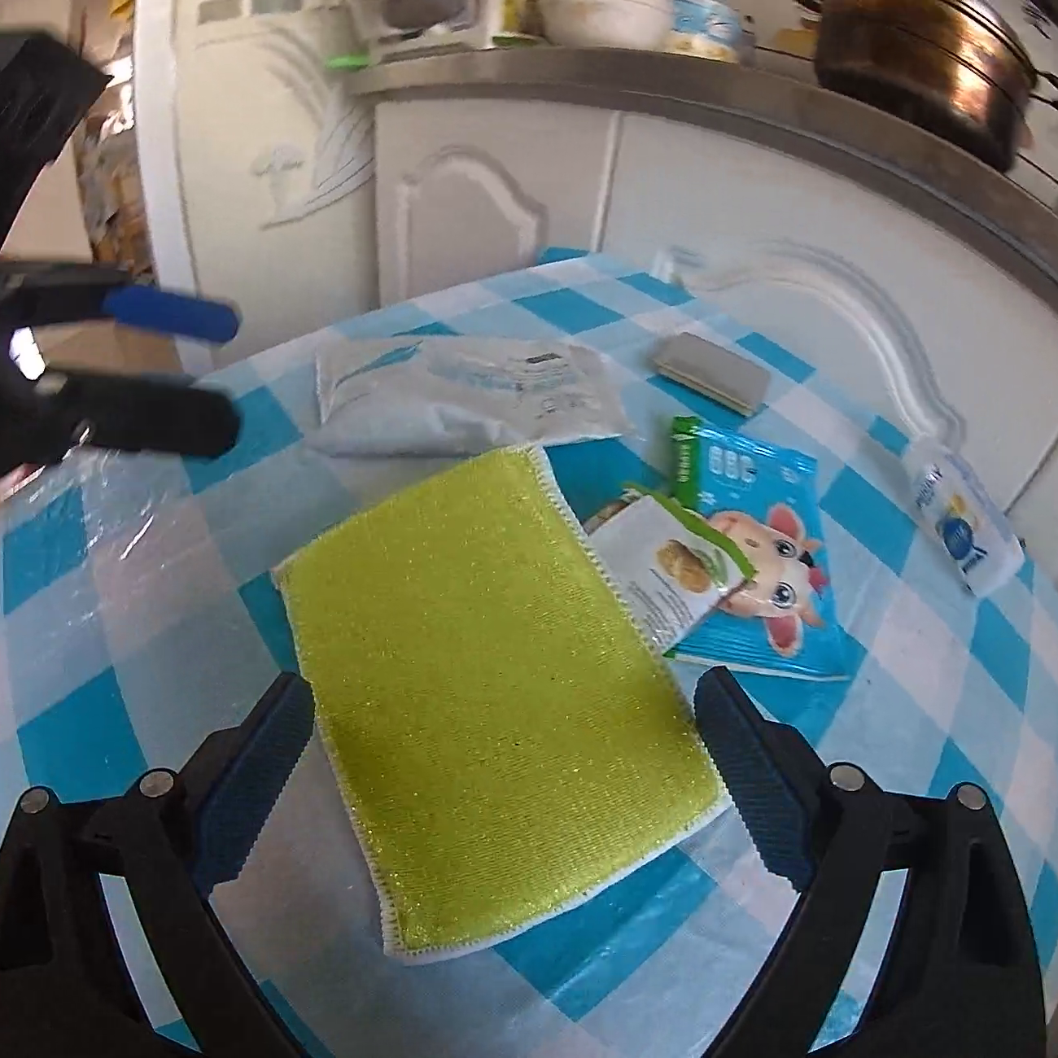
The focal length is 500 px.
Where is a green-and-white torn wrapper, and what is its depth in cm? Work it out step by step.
Pixel: (670, 563)
Opposite edges: (618, 509), (709, 611)
Span in the image = √((709 − 618)² + (611 − 509)²) = 137 px
True span ≈ 4.2 cm
Depth = focal length × true span ÷ span in the image = 500 × 4.2 ÷ 137 = 15.3 cm
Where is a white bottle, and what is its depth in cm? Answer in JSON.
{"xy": [928, 465], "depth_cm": 19.9}
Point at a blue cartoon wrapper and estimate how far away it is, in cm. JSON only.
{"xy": [779, 626], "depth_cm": 14.9}
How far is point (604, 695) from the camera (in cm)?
11.0
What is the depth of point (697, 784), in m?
0.100
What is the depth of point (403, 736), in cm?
11.0
